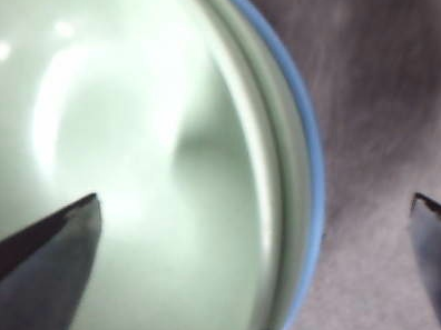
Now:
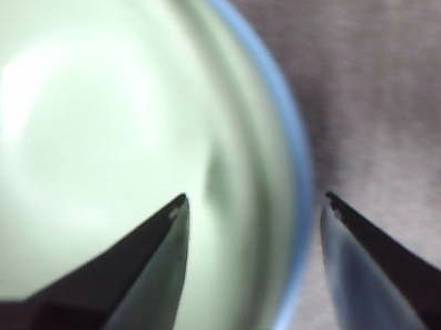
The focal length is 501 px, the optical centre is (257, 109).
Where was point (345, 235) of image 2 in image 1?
on the gripper
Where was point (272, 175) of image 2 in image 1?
moved
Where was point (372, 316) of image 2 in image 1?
on the gripper
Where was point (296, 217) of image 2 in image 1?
on the gripper
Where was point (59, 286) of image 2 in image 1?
on the gripper
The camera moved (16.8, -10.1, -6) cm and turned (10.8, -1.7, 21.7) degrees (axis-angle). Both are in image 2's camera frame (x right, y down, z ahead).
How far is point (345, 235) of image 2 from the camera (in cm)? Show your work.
Match in image 1: it moves with the camera, so can't triangulate
Depth by eye ≈ 9.3 cm
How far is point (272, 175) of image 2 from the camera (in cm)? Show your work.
Match in image 1: it moved, so can't triangulate
Depth by eye ≈ 11.9 cm
